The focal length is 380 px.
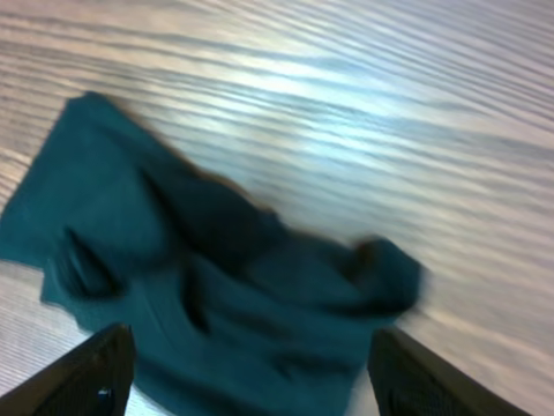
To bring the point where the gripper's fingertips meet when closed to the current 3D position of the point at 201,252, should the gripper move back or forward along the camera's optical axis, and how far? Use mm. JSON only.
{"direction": "forward", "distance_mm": 135}

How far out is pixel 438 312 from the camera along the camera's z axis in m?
0.238

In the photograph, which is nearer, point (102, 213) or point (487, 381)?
point (102, 213)

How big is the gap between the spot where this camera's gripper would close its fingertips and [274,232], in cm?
13.6

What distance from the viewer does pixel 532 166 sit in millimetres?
226

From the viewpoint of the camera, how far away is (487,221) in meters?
0.230

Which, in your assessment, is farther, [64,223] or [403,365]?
[64,223]

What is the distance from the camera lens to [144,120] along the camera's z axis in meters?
0.221

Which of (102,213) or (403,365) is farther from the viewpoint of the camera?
(102,213)

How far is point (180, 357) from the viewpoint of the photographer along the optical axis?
0.779 feet

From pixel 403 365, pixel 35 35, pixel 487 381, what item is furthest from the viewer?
pixel 487 381

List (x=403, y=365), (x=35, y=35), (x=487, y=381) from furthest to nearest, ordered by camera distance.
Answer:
(x=487, y=381) → (x=35, y=35) → (x=403, y=365)

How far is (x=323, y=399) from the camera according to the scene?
243 mm

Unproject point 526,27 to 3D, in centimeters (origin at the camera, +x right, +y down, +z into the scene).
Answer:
(13.8, -10.0, 21.5)

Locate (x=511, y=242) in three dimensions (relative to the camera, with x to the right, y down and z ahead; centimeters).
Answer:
(13.9, 2.0, 23.2)

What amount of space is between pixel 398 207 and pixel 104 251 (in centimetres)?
18.3

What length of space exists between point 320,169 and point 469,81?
0.097 meters

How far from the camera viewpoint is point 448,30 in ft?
0.705

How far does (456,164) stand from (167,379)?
8.81 inches

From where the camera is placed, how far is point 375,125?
222 millimetres

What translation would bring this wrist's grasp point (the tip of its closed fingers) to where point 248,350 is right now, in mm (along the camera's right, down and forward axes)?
(-11, 56, 143)

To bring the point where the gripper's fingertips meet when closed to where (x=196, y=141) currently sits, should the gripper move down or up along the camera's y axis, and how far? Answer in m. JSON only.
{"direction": "up", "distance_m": 0.074}

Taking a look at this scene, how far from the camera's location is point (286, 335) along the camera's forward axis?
237 mm

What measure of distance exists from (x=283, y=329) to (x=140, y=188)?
0.124 m

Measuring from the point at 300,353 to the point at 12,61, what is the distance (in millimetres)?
254

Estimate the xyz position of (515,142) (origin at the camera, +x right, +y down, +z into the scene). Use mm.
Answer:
(137, -38, 224)

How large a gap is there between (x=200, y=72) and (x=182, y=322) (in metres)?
0.153
